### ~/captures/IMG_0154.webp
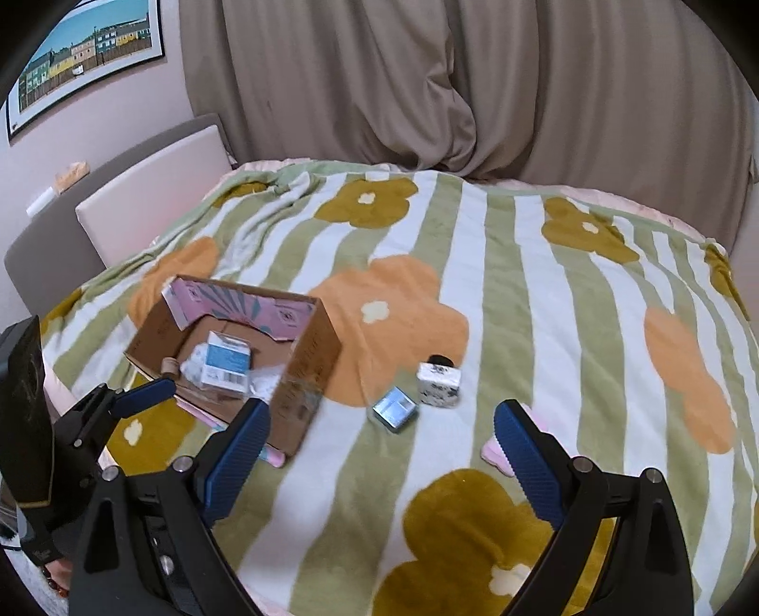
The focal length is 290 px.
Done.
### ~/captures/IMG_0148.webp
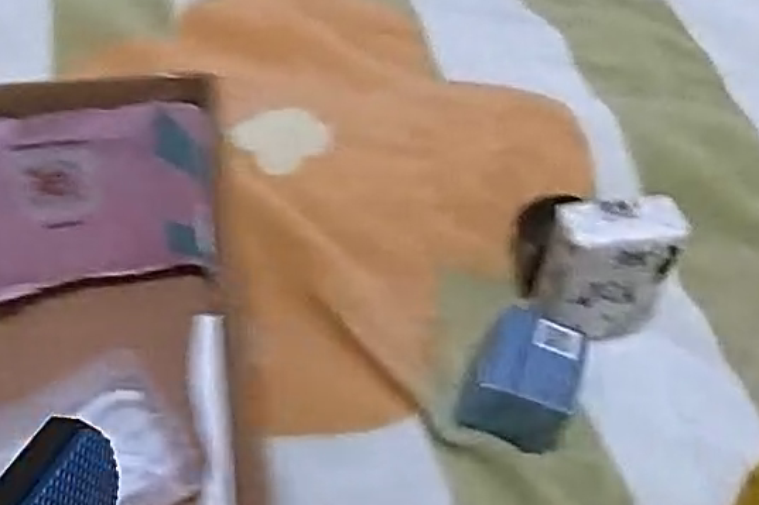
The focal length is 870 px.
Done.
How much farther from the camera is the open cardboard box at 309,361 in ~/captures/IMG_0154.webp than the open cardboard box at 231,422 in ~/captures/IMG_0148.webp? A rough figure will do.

112 millimeters

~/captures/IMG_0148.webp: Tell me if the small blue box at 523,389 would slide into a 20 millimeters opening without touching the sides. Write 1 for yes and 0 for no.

0

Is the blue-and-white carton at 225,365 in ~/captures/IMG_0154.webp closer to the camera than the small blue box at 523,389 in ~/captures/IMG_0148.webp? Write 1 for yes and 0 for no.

0

